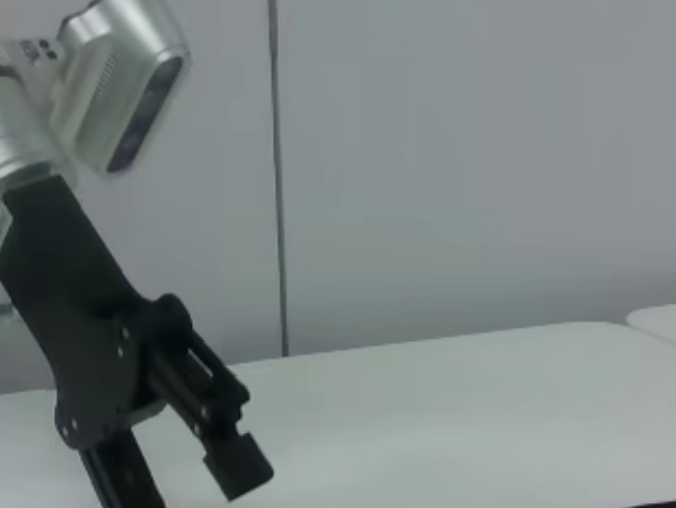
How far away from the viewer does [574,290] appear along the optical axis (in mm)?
911

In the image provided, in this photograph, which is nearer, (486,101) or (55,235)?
(55,235)

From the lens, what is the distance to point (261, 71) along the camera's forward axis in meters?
0.807

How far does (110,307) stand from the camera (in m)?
0.453

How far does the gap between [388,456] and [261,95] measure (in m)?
0.279

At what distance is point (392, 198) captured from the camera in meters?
0.852

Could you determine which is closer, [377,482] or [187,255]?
[377,482]

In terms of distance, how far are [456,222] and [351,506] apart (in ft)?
1.126

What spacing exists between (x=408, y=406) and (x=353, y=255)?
180mm

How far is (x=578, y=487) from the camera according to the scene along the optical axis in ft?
1.893

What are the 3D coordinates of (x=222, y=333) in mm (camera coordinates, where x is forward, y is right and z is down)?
(832, -73, 50)

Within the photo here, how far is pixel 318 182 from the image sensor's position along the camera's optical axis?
2.735ft

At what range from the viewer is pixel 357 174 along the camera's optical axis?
0.841 meters

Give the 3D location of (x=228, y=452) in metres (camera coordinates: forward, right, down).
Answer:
(0.447, -0.037, 0.067)

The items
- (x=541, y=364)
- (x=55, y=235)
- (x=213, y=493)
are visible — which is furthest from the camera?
(x=541, y=364)

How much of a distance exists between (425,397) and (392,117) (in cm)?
21.2

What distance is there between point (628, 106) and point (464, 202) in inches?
5.02

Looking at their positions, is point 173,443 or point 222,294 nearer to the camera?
point 173,443

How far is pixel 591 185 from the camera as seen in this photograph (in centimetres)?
89.9

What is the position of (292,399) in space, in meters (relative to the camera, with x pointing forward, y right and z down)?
(0.710, -0.025, 0.078)

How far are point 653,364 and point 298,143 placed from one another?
0.813 feet

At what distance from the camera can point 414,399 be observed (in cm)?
70.5

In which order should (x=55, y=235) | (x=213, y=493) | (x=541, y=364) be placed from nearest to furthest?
(x=55, y=235) < (x=213, y=493) < (x=541, y=364)
